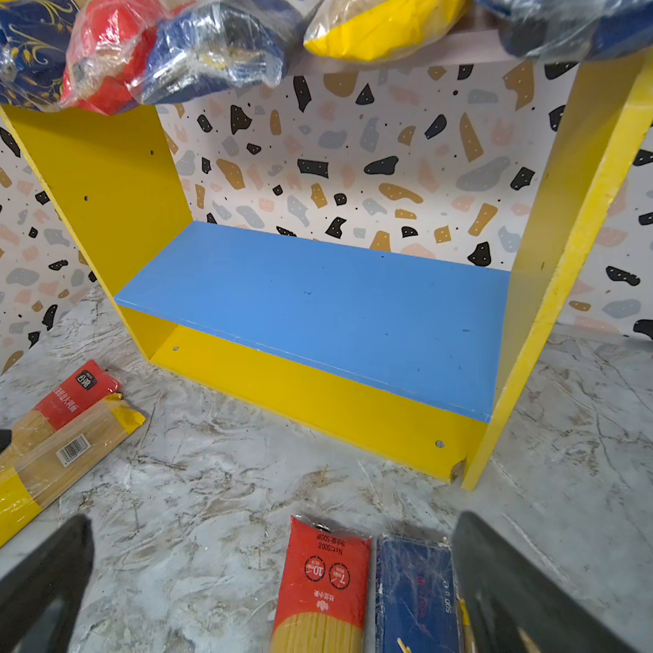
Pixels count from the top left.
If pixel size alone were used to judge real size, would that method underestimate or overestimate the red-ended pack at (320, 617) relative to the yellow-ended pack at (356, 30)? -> underestimate
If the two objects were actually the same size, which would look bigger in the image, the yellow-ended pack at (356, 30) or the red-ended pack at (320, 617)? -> the yellow-ended pack
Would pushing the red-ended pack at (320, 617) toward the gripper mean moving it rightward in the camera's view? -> no
